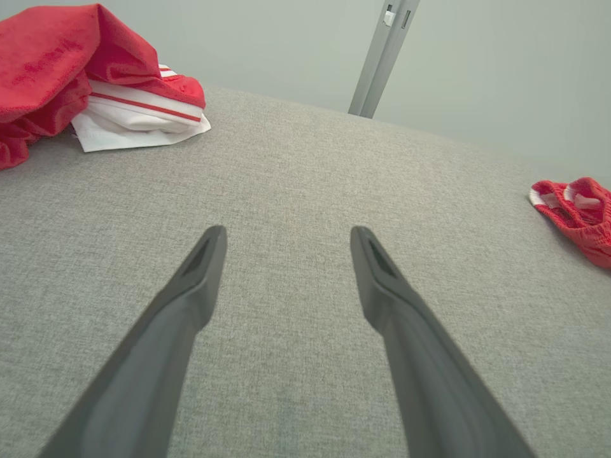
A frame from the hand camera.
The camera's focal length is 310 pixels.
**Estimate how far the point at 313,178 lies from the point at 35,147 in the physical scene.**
225 mm.

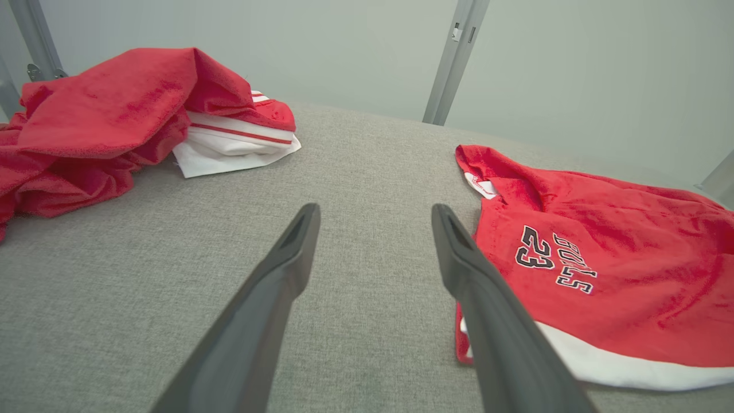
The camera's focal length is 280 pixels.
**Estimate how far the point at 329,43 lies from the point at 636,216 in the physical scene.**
607 mm.

